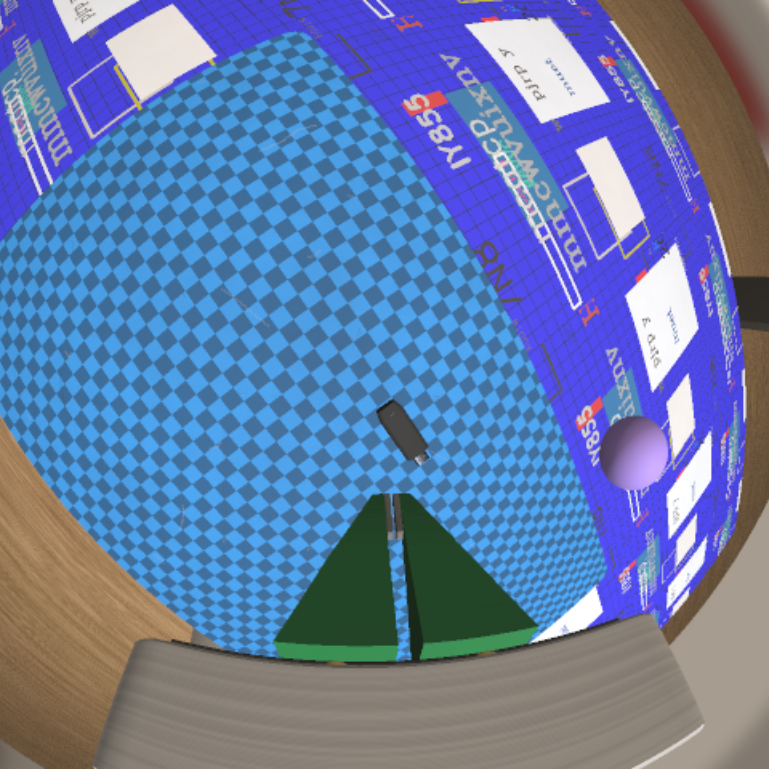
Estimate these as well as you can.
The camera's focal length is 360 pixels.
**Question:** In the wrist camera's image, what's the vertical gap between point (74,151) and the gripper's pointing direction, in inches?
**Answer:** up: 6.6 in

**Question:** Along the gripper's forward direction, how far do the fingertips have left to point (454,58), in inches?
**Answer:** 5.2 in

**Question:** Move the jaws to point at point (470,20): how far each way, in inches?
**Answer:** right: 2.7 in and up: 10.9 in

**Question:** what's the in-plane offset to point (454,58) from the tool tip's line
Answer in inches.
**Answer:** right: 2.0 in and up: 8.9 in

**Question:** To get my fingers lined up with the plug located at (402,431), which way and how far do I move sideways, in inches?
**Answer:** right: 0.4 in

